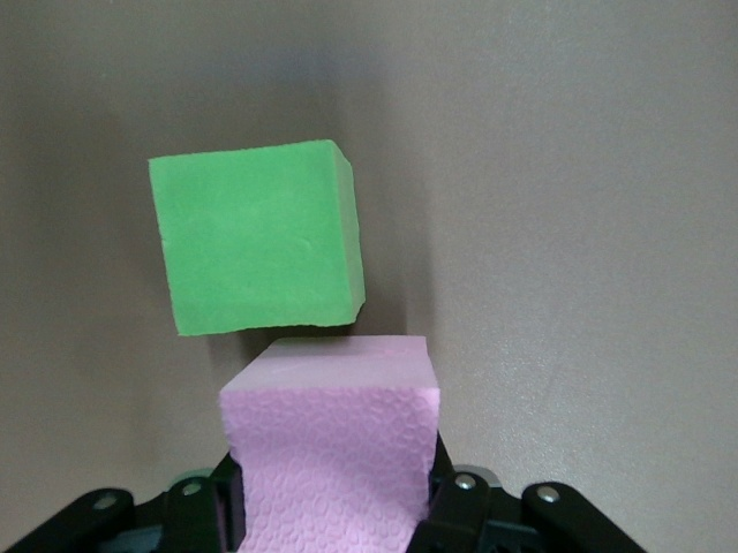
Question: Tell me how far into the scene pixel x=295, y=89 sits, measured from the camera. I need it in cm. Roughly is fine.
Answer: ~20 cm

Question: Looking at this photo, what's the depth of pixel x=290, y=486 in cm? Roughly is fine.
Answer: ~12 cm

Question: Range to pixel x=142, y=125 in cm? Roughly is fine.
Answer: ~21 cm

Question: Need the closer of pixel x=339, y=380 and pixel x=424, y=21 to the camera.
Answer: pixel x=339, y=380

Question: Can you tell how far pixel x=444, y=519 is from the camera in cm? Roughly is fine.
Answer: ~10 cm

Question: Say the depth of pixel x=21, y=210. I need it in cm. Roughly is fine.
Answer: ~22 cm

